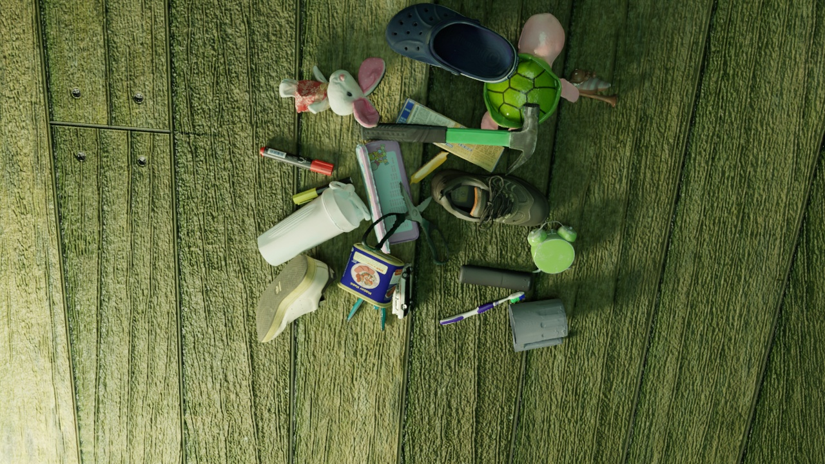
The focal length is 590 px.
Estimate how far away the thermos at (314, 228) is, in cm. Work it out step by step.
Edges: (261, 255), (359, 197)
True size across the line of sight ≈ 22.5 cm
Size in pixels = √((359 - 261)² + (255 - 197)²) = 114 px
Depth = focal length × true size / size in pixels = 590 × 22.5 / 114 = 116.4 cm
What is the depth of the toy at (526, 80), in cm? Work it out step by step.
Edges: (539, 13), (539, 122)
True size across the line of sight ≈ 19.8 cm
Size in pixels = 122 - 13 = 109 px
Depth = focal length × true size / size in pixels = 590 × 19.8 / 109 = 107.2 cm
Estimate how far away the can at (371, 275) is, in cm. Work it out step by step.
Edges: (346, 263), (398, 283)
True size across the line of sight ≈ 11.1 cm
Size in pixels = √((398 - 346)² + (283 - 263)²) = 56 px
Depth = focal length × true size / size in pixels = 590 × 11.1 / 56 = 116.9 cm
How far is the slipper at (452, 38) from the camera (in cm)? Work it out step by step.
Edges: (390, 19), (517, 65)
True size across the line of sight ≈ 23.7 cm
Size in pixels = √((517 - 390)² + (65 - 19)²) = 135 px
Depth = focal length × true size / size in pixels = 590 × 23.7 / 135 = 103.6 cm
